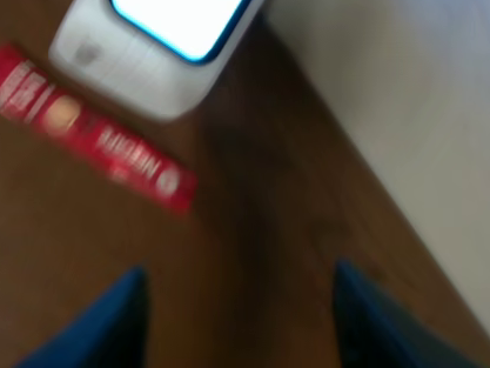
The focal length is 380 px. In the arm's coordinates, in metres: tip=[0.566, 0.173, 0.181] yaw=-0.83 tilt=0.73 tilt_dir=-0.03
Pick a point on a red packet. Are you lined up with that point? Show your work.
Red packet: pixel (22, 96)
Going straight down, the gripper lands at: (86, 222)
Error right in the picture ≈ -0.040 m
Error up in the picture ≈ 0.079 m
Picture right, in the arm's axes = (cos(yaw), sin(yaw)) = (cos(-0.83), sin(-0.83)) = (0.675, -0.738)
Picture up, in the arm's axes = (-sin(yaw), cos(yaw)) = (0.738, 0.675)
Move = error right · picture right + error up · picture up = -0.040 · (0.675, -0.738) + 0.079 · (0.738, 0.675) = (0.031, 0.083) m
Goal = tip + move = (0.566, 0.173) + (0.031, 0.083) = (0.597, 0.256) m
Length of the move = √(0.031² + 0.083²) = 0.089 m
Lined up (within 0.02 m)? 0.089 ≥ 0.02, so no
